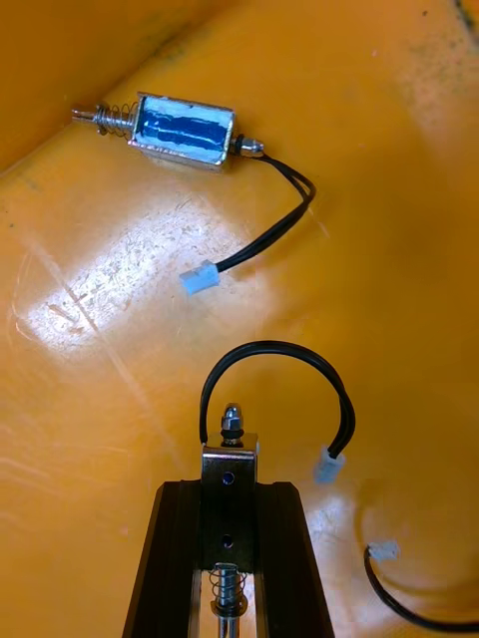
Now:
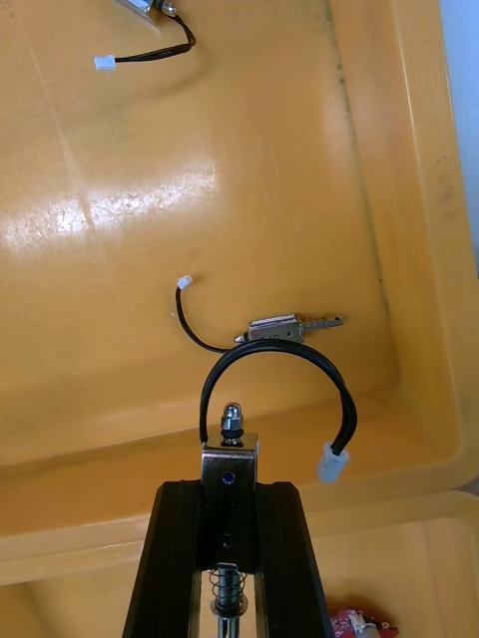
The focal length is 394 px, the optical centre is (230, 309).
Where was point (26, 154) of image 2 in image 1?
[73, 405]
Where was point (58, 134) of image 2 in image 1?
[114, 365]
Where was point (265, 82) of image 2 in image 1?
[424, 205]
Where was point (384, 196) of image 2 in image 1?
out of view
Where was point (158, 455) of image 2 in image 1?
out of view
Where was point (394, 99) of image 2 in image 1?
out of view
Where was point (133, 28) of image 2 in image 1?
[194, 187]
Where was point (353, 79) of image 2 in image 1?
out of view
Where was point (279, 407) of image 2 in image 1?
out of view
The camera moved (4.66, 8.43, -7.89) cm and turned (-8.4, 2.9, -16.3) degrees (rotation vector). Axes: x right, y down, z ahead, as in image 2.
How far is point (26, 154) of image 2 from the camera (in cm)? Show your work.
Same point in image 1: (73, 405)
Lens distortion: small
Without the rotation = (73, 405) rotated by (8.4, -2.9, 16.3) degrees = (40, 297)
Shift in y = 297 - 154 = 143 px
Pixels from centre = 297 - 309 = -12 px
Depth = (focal length · move down - pixels from centre · move ahead) / shift = (394 · 8.43 - (-12) · (-7.89)) / 143 = (3321.42 - 94.68) / 143 = 3226.74 / 143 = 22.6 cm
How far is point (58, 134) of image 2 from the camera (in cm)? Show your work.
Same point in image 1: (114, 365)
Lens distortion: small
Without the rotation = (114, 365) rotated by (8.4, -2.9, 16.3) degrees = (90, 270)
Shift in y = 270 - 134 = 136 px
Pixels from centre = 270 - 309 = -39 px
Depth = (focal length · move down - pixels from centre · move ahead) / shift = (394 · 8.43 - (-39) · (-7.89)) / 136 = (3321.42 - 307.71) / 136 = 3013.71 / 136 = 22.2 cm
